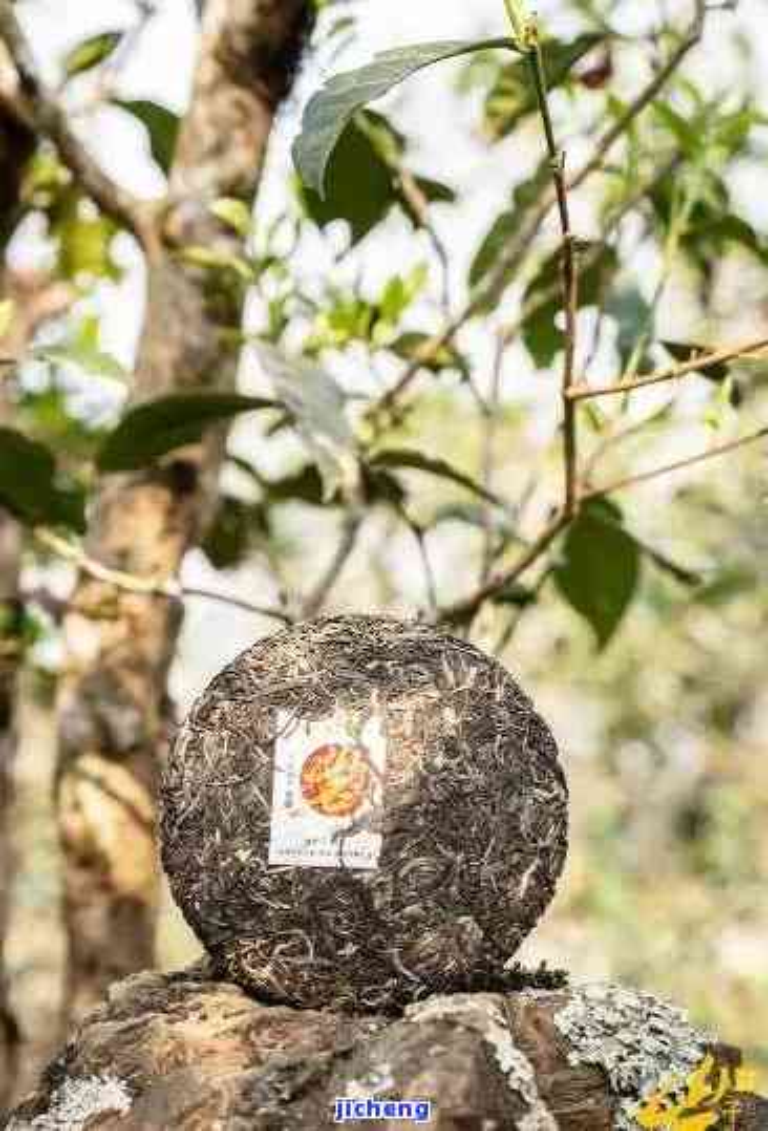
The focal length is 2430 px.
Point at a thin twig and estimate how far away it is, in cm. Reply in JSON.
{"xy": [567, 282], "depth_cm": 118.6}
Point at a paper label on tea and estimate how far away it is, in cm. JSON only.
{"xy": [328, 792], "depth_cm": 118.1}
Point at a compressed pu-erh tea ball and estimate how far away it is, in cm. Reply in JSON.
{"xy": [364, 815], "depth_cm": 117.6}
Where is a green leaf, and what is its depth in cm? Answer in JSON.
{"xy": [359, 95], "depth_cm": 110.6}
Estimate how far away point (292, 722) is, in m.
1.20
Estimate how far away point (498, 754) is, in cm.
120.2
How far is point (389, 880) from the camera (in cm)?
116.9
